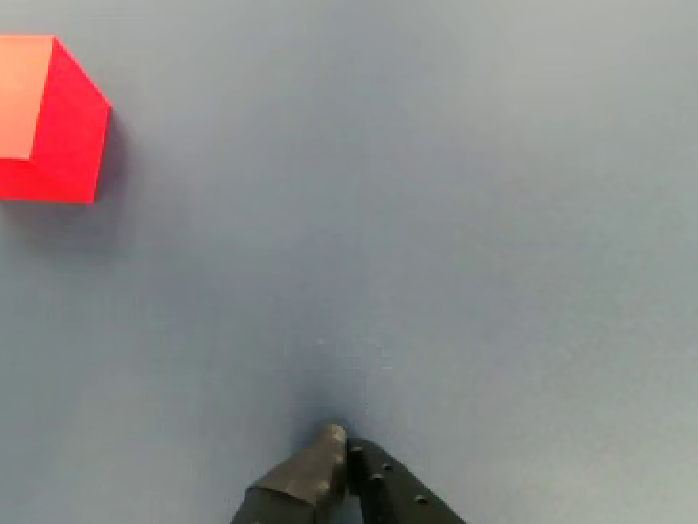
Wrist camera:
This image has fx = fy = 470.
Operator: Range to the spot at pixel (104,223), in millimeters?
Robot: I'd estimate 140 mm.
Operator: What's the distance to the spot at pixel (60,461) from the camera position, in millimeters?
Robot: I'd say 125 mm.
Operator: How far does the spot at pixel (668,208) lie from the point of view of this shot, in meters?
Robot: I'd estimate 0.154 m.
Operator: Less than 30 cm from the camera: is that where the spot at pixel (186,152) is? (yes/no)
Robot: Yes.
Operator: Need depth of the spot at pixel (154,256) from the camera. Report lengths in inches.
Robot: Estimated at 5.5 in.
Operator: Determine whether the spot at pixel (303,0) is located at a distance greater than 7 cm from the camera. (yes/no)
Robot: Yes.
